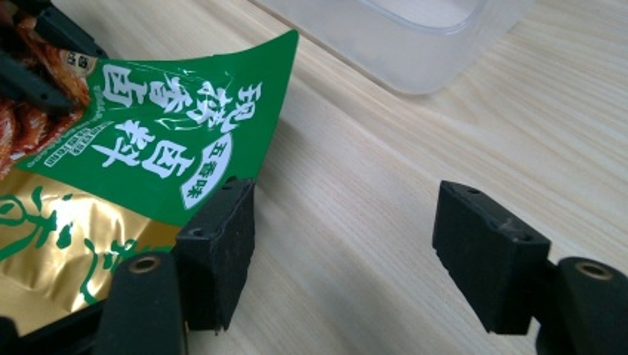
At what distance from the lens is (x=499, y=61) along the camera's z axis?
206 mm

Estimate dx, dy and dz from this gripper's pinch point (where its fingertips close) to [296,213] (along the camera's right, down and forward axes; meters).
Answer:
(-0.017, 0.011, 0.042)

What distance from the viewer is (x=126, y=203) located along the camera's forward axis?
14.6 centimetres

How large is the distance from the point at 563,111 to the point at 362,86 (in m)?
0.12

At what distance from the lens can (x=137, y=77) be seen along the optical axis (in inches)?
6.69

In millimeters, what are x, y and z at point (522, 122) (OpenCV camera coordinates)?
(118, -31, 181)

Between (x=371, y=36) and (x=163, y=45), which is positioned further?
(x=163, y=45)

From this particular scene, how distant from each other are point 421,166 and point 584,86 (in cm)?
12.3

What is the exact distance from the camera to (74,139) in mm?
163

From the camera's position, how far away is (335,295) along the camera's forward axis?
0.14 metres

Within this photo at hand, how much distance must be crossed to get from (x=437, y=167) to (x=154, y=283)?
0.14 metres

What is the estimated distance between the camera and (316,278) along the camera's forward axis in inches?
5.45

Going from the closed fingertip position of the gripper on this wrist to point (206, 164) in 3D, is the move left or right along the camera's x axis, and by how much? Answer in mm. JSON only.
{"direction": "left", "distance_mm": 61}

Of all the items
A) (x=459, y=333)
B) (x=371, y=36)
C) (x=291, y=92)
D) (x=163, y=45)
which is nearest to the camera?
(x=459, y=333)

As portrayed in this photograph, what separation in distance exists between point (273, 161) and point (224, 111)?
0.04m

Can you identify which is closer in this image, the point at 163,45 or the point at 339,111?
the point at 339,111

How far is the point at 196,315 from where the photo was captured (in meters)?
0.07

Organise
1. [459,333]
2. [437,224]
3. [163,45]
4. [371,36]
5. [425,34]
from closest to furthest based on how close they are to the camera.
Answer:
[437,224], [459,333], [425,34], [371,36], [163,45]

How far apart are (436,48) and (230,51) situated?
0.435 feet

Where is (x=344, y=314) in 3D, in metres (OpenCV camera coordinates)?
(0.012, 0.056, 0.131)

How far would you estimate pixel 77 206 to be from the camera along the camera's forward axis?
144 millimetres

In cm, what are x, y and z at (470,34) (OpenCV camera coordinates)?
(7.5, -6.9, 15.4)

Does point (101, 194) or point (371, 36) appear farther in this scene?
point (371, 36)

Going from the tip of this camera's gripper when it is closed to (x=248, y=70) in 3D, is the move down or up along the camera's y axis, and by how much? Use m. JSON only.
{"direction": "up", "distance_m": 0.063}

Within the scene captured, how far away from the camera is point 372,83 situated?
198mm

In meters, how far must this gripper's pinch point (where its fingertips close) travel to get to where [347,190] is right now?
0.05

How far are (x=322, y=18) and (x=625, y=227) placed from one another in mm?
191
